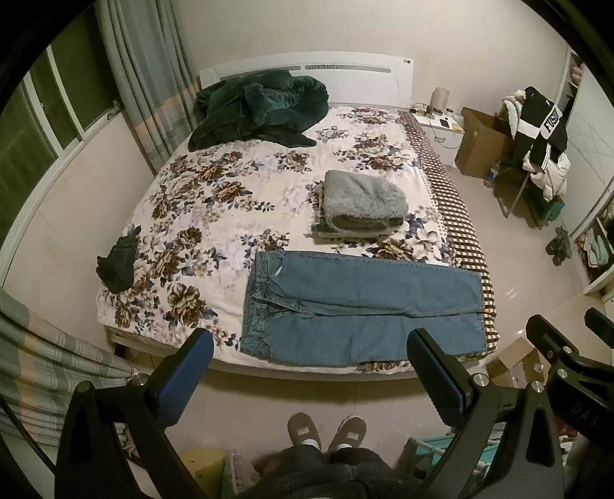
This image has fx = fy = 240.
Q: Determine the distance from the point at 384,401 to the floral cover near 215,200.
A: About 1.270m
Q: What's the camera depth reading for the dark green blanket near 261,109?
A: About 1.202m
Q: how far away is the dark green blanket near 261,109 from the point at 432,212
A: About 1.137m
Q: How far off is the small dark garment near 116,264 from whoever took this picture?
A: About 0.834m
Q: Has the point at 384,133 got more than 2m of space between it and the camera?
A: No
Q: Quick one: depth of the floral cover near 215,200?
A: About 1.041m
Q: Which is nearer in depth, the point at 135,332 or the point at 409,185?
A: The point at 135,332
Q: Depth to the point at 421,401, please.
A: About 0.912m
